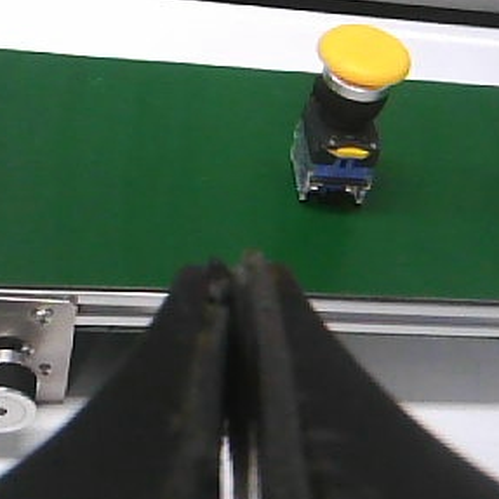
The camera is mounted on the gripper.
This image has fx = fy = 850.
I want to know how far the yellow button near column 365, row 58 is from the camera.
33.5 cm
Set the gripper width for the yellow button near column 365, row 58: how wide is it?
3.5 cm
